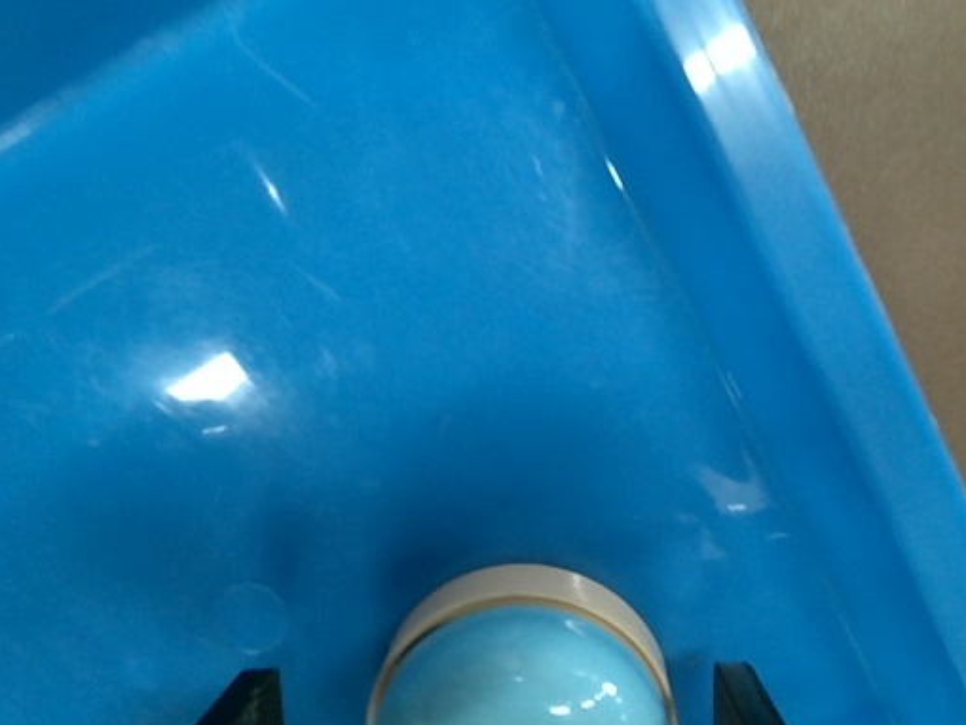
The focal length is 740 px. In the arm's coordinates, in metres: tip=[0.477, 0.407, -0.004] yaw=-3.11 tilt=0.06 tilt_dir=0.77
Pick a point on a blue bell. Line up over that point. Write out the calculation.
Blue bell: at (522, 706)
Where the gripper would land: (499, 680)
Offset right in the picture ≈ 0.009 m
Offset up in the picture ≈ 0.016 m (measured in the arm's xy plane; from this camera angle, the point appears below the landing spot)
Picture right, in the arm's axes = (cos(yaw), sin(yaw)) = (cos(-3.11), sin(-3.11)) = (-1.000, -0.032)
Picture up, in the arm's axes = (-sin(yaw), cos(yaw)) = (0.032, -1.000)
Move = offset right * picture right + offset up * picture up = 0.009 * (-1.000, -0.032) + 0.016 * (0.032, -1.000) = (-0.008, -0.016) m
Goal = tip + move = (0.477, 0.407) + (-0.008, -0.016) = (0.469, 0.391) m
Distance to move = sqrt((-0.008)^2 + (-0.016)^2) = 0.018 m
Lined up before the move (within 0.02 m)? 0.018 < 0.02, so yes
